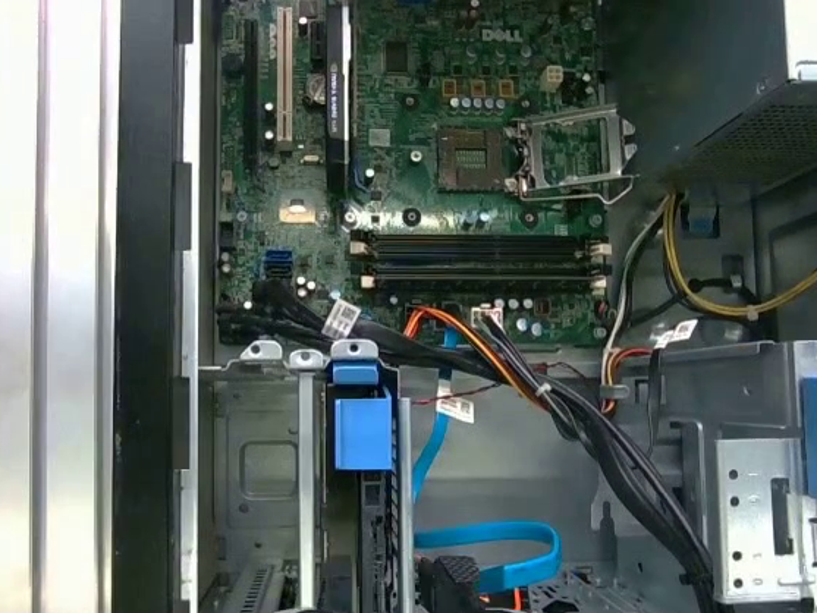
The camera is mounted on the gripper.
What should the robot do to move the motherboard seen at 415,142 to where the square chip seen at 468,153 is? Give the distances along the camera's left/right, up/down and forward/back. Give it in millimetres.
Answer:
right: 34 mm, then down: 6 mm, then forward: 1 mm
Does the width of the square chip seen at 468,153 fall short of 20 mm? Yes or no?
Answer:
no
